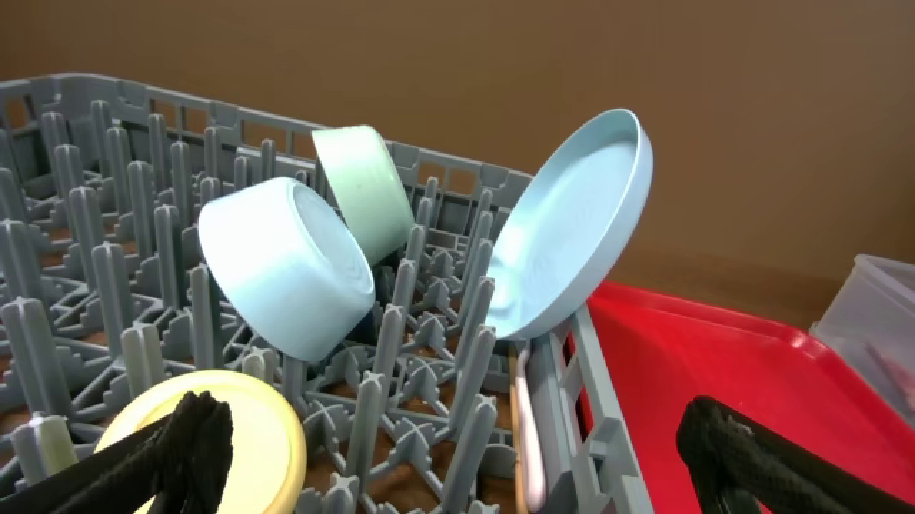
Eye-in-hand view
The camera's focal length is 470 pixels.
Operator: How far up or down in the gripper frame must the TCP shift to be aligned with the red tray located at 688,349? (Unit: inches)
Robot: 7.9 inches down.
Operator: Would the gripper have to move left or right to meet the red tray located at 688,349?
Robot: Right.
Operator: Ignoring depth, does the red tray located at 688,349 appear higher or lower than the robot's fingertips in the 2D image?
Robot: Higher.
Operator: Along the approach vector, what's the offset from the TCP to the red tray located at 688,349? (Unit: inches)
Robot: 11.4 inches.
